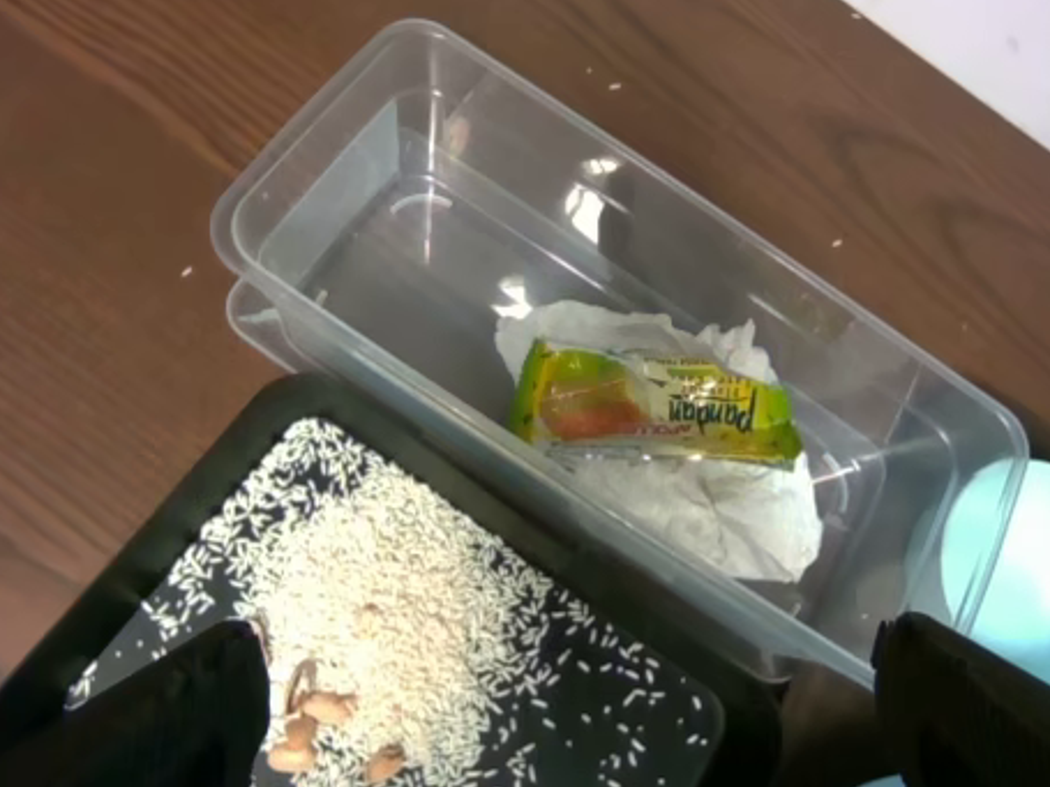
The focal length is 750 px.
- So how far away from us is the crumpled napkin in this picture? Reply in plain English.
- Depth: 35 cm.
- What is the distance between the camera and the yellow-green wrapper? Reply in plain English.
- About 35 cm.
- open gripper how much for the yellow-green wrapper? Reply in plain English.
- I'd put it at 5 cm.
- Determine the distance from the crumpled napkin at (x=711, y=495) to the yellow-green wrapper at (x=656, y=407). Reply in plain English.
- Close to 5 cm.
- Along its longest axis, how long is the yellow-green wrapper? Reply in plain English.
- Looks like 13 cm.
